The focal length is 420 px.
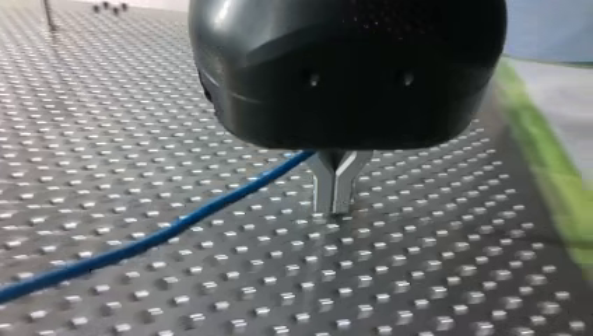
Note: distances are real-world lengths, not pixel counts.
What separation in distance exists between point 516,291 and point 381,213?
0.293ft

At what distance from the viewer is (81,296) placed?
20.6 centimetres

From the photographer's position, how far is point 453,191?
30.9 centimetres

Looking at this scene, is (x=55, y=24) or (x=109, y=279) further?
(x=55, y=24)

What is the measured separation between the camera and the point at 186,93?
0.416 metres

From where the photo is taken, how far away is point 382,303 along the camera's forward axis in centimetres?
21.8

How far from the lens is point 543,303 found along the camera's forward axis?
0.228 meters

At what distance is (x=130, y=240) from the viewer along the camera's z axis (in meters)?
0.241

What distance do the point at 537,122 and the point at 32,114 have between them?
1.527 ft

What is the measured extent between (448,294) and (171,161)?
20.6cm

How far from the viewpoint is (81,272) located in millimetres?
218

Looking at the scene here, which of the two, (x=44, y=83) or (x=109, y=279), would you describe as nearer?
(x=109, y=279)

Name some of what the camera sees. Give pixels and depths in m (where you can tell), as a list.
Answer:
- blue cable [174, 227]
- table [420, 279]: 0.234 m

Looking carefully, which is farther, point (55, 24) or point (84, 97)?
point (55, 24)

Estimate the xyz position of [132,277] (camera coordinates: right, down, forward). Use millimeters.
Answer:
(-86, 49, 218)

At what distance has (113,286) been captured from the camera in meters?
0.212

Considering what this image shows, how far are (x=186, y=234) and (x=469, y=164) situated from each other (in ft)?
0.750

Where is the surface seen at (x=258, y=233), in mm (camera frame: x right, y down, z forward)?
(-26, 31, 254)
